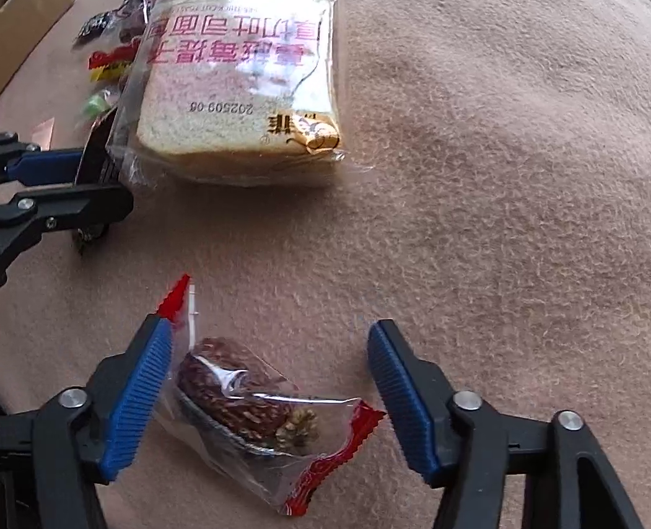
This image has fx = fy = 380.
(1) How much distance lies between the surface at (439, 404) and the surface at (485, 432), point to point?
Solution: 14 mm.
(2) How much distance lies between the surface at (323, 205) and the surface at (436, 217), point to point?
Solution: 45 mm.
(3) How much distance lies between the surface at (435, 56) and the surface at (43, 320), point to point?
Solution: 239 mm.
